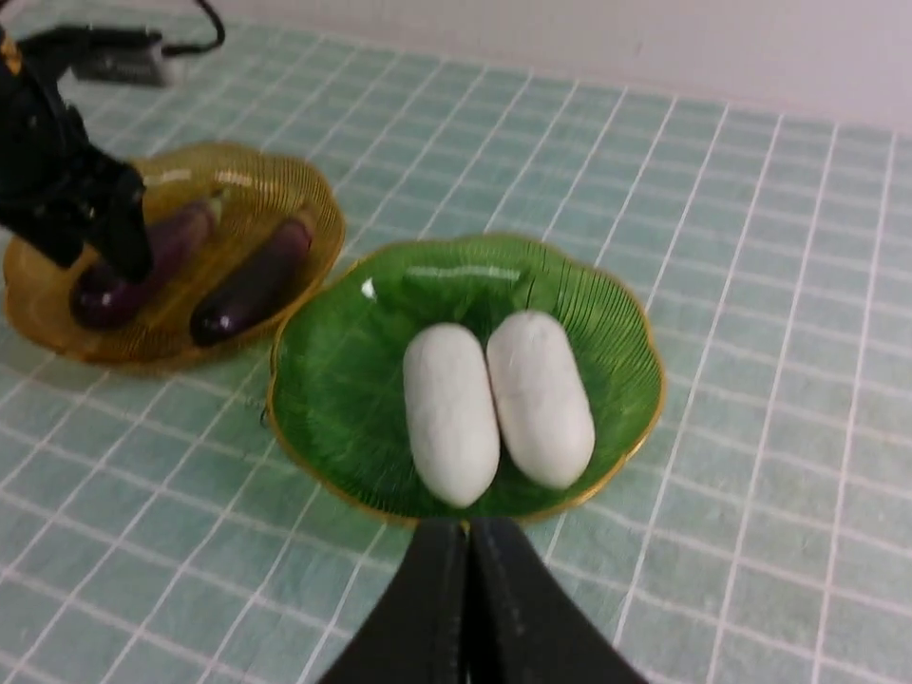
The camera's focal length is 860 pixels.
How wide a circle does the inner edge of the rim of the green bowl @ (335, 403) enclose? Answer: 23 cm
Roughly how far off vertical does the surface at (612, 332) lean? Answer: 37°
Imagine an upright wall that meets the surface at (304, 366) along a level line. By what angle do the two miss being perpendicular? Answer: 53°
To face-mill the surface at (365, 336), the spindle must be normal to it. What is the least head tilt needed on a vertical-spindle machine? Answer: 37°
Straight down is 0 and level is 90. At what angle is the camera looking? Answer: 45°
